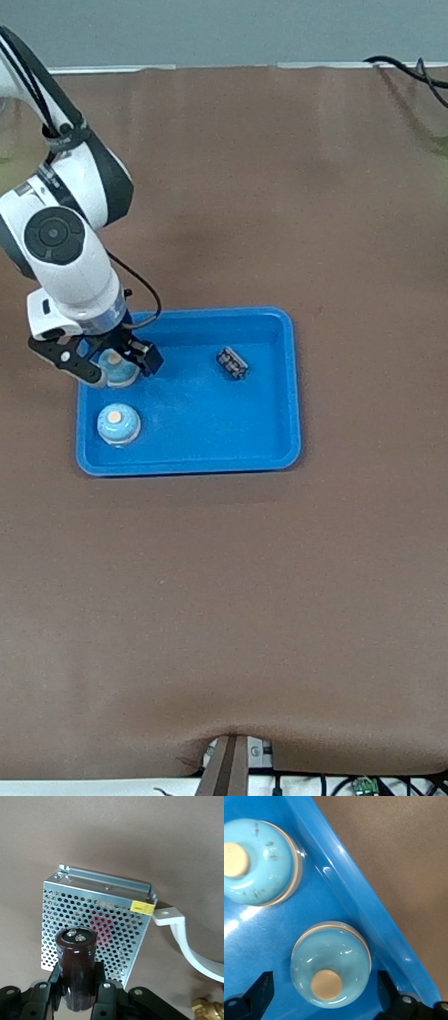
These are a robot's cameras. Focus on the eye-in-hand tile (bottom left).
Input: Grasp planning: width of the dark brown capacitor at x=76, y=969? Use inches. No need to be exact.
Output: 1
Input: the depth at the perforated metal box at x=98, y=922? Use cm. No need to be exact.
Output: 17
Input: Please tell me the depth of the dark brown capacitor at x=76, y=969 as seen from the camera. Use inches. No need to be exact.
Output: 5
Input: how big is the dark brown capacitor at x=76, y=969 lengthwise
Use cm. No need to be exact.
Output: 6
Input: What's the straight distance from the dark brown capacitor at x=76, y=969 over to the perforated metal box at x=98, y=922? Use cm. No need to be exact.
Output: 6
